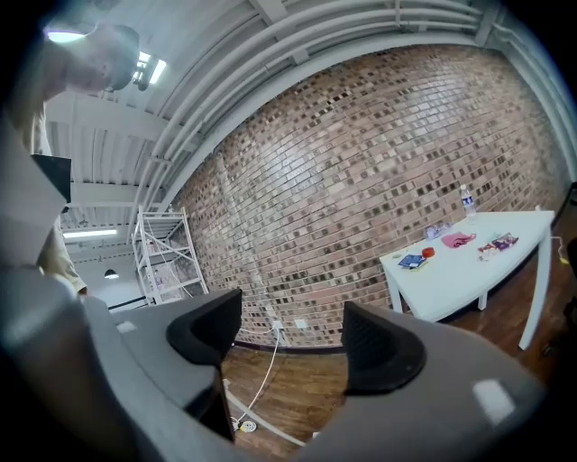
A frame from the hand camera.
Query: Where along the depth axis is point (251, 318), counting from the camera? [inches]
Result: 48.9
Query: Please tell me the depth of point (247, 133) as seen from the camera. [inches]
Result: 45.4
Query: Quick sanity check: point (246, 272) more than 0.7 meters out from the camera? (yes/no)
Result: yes
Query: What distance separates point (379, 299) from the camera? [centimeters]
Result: 77.5
